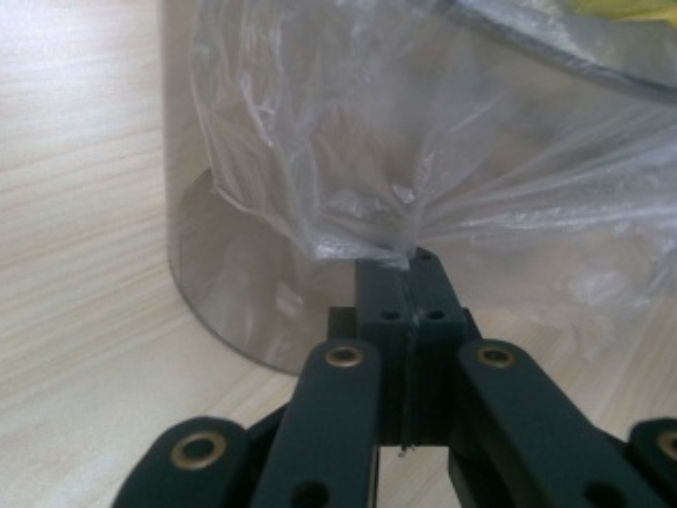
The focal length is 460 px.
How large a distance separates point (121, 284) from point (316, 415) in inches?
6.33

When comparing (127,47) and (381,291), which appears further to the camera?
(127,47)

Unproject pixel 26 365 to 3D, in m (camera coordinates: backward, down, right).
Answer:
(-0.164, 0.039, -0.111)

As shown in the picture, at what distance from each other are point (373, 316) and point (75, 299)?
14.9 cm

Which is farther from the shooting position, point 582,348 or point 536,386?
point 582,348

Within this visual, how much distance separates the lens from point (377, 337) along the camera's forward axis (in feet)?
0.266

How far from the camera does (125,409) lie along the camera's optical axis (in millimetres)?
167

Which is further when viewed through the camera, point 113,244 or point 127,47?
point 127,47

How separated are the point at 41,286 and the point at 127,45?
175 mm

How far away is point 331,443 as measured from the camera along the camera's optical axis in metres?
0.054

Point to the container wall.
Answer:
(221,278)

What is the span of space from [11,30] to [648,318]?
42.4cm

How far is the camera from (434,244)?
12.6 centimetres

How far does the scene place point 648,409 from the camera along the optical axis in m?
0.250

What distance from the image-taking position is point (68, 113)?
23.8cm

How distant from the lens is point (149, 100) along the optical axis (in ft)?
0.861

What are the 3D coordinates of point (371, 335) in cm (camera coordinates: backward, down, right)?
(-8.1, 1.4, 0.6)

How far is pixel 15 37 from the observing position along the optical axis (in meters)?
0.258
